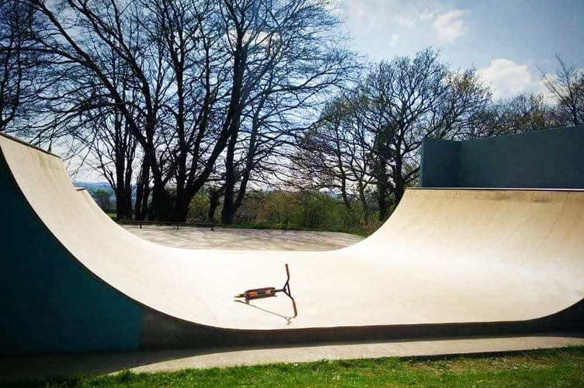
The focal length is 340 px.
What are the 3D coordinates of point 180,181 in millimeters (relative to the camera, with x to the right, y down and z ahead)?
(-4859, -525, 15031)

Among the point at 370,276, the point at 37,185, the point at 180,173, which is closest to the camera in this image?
the point at 37,185

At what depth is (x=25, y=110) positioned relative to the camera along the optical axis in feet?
38.4

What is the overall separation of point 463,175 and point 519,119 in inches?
507

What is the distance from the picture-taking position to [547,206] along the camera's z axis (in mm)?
5484

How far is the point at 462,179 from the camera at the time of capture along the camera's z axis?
10.5 metres

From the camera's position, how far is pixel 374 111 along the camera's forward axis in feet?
65.8

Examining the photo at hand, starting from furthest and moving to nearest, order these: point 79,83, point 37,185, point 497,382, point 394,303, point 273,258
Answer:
point 79,83 → point 273,258 → point 394,303 → point 37,185 → point 497,382

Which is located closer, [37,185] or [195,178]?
[37,185]

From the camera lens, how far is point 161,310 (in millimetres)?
2820

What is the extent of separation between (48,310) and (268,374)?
5.51ft

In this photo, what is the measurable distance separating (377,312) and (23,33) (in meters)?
14.5

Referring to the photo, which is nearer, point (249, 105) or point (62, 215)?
point (62, 215)

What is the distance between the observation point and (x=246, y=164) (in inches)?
594

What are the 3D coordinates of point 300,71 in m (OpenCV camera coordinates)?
(0.38, -5.24, 14.69)

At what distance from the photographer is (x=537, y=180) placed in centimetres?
834

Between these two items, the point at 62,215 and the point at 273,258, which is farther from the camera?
the point at 273,258

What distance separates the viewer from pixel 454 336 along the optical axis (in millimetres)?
3369

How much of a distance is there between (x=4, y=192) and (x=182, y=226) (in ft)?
31.9

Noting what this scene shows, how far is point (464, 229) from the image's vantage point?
6523 mm

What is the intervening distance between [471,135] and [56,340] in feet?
69.8

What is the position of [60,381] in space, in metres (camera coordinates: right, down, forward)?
(-1.44, 1.17, 2.15)

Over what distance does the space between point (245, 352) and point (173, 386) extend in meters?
0.73
